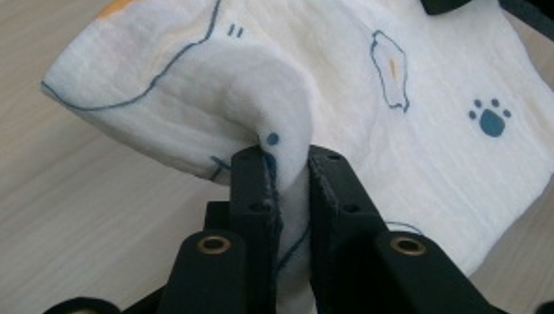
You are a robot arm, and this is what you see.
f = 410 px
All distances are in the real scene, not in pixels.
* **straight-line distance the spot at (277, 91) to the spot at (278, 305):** 5 cm
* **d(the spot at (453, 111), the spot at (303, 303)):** 10 cm
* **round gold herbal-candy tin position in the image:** not visible
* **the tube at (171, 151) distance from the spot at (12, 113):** no tube in view
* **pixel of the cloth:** (303, 49)
